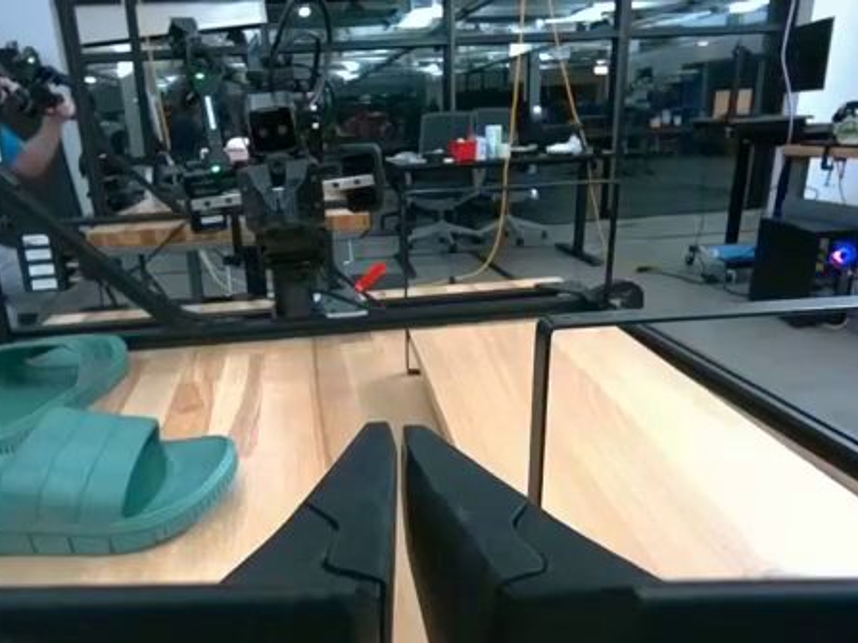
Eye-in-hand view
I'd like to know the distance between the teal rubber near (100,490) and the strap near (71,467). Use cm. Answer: 2.6 centimetres
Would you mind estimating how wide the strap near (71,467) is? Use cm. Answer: 7.3 centimetres
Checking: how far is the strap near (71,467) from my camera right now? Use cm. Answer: 38.5 centimetres
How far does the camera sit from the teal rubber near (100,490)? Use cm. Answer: 37.7 centimetres
